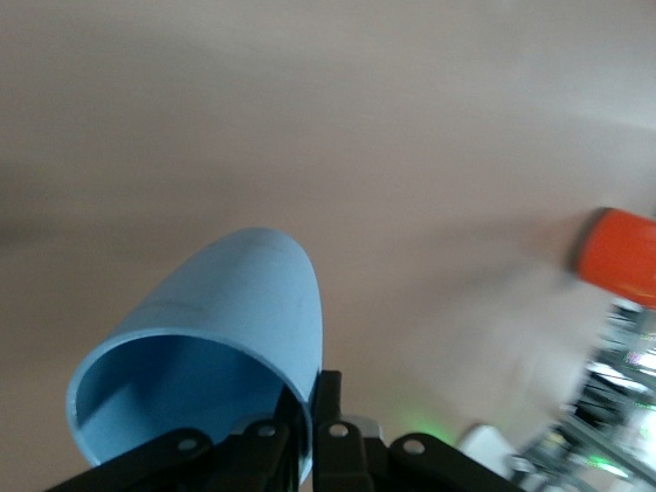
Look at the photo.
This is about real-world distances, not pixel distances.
point-to-point distance pixel (x=622, y=19)–pixel (x=271, y=11): 26 in.
pixel (x=6, y=323) depth value: 13 in.
pixel (x=271, y=11) distance from lens: 14 in.
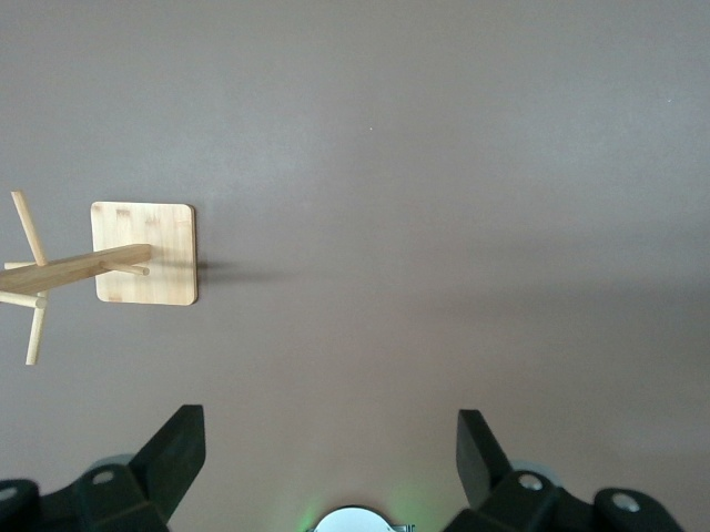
point-to-point distance pixel (x=594, y=505)–pixel (x=559, y=47): 27 in.
pixel (x=243, y=368) depth value: 28 in.
pixel (x=521, y=154) distance from lens: 25 in.
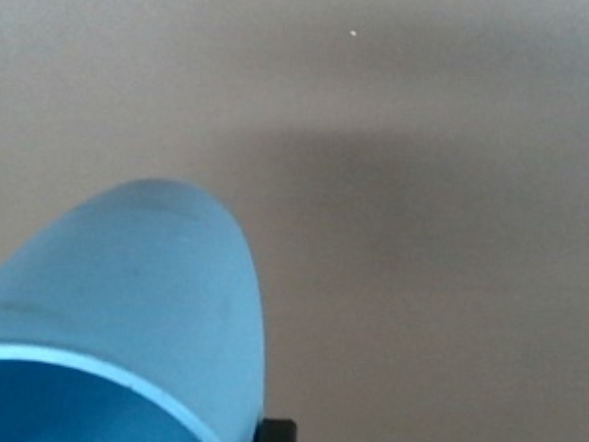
point-to-point distance pixel (x=4, y=59)–pixel (x=130, y=152): 3 in.
pixel (x=16, y=311) depth value: 5 in.
pixel (x=324, y=415) distance from lens: 19 in.
